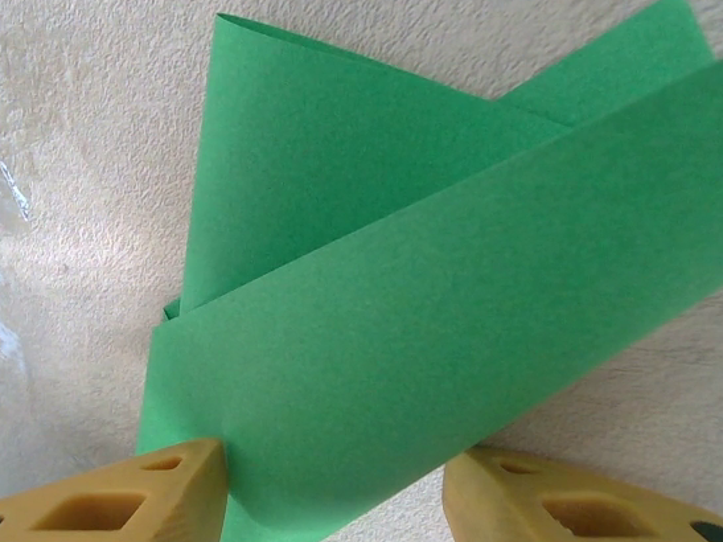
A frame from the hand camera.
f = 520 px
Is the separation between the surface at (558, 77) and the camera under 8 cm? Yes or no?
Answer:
Yes.
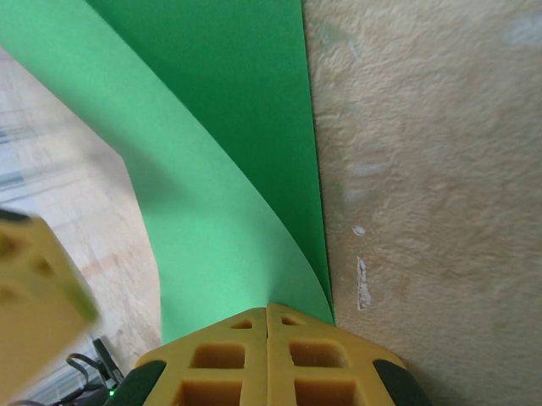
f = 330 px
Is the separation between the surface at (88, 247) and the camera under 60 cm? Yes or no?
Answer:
Yes.
